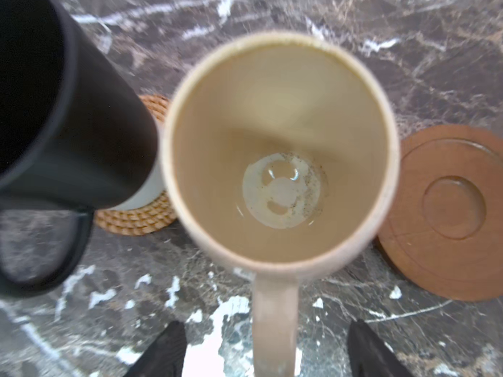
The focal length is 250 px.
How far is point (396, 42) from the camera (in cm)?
19.3
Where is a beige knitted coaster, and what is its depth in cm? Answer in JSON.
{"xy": [142, 220], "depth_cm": 18.5}
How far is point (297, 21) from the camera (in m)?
0.20
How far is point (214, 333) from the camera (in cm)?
17.3
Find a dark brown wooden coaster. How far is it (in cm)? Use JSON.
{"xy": [463, 234], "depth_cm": 16.2}
